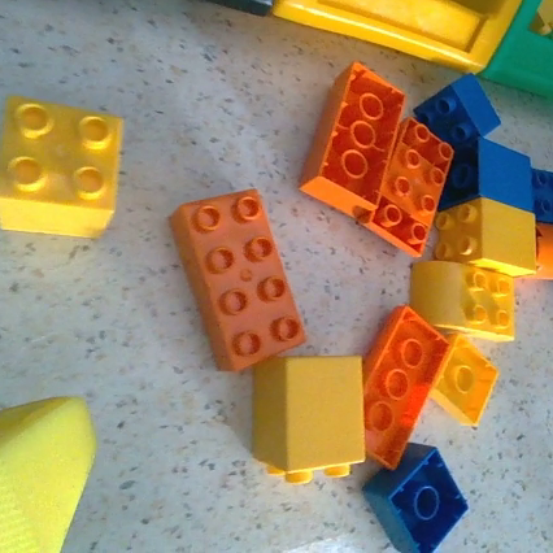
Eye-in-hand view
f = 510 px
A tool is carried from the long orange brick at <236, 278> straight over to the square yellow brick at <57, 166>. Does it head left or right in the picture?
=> left
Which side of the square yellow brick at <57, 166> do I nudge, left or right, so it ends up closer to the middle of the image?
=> left
